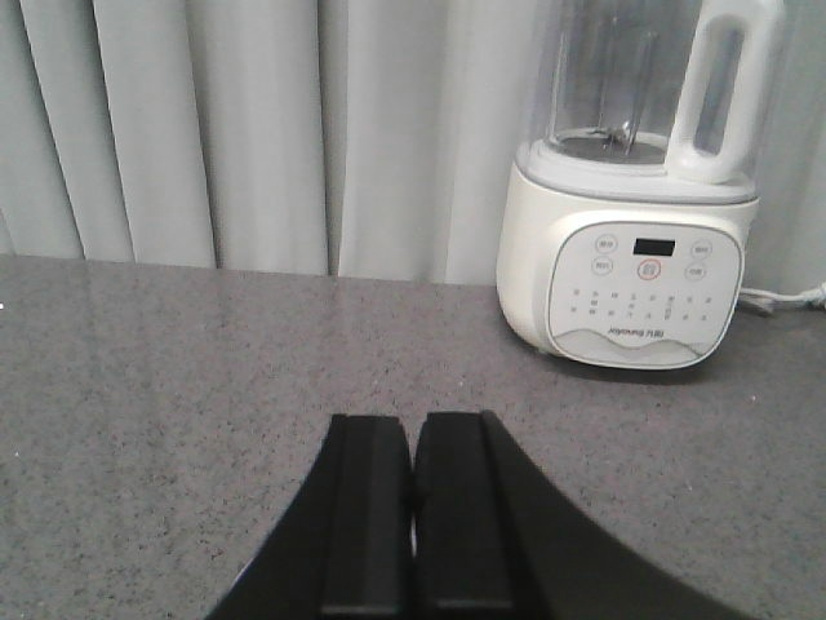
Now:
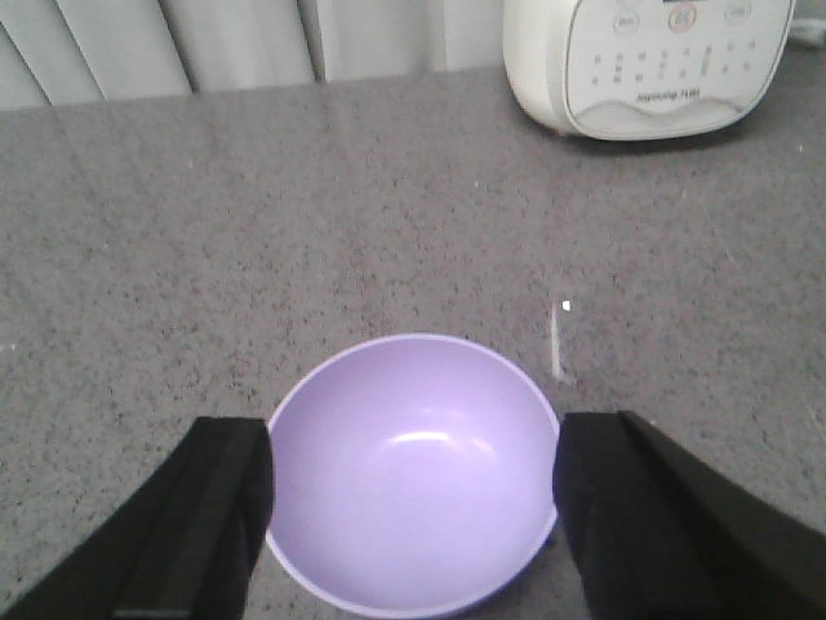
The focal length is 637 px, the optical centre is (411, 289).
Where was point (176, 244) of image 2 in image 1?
[172, 397]
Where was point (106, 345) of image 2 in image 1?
[83, 484]
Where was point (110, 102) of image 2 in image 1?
[139, 264]
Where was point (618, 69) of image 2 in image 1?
[594, 303]
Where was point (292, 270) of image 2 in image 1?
[278, 437]
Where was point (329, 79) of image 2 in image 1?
[340, 275]
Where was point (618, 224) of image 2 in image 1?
[588, 439]
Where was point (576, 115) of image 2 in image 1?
[555, 337]
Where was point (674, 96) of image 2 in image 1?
[641, 334]
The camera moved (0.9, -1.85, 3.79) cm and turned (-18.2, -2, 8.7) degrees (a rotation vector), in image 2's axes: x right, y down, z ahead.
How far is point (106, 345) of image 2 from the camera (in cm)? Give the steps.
Same point in image 1: (83, 484)
Lens distortion: small
Without the rotation = (83, 484) rotated by (18.2, 2, -8.7) degrees = (143, 317)
Parallax in x = 143 - 106 = 37 px
Pixels from centre = 143 - 411 = -268 px
Depth = (focal length * move right - pixels from centre * move ahead) / parallax = (637 * 0.9 - (-268) * 3.79) / 37 = (573.3 - (-1015.72)) / 37 = 1589.02 / 37 = 42.9 cm
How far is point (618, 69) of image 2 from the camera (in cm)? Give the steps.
Same point in image 1: (594, 303)
Lens distortion: small
Without the rotation = (594, 303) rotated by (18.2, 2, -8.7) degrees = (613, 62)
Parallax in y = 62 - 69 = -7 px, too small to triangulate
Depth ~ 45.6 cm
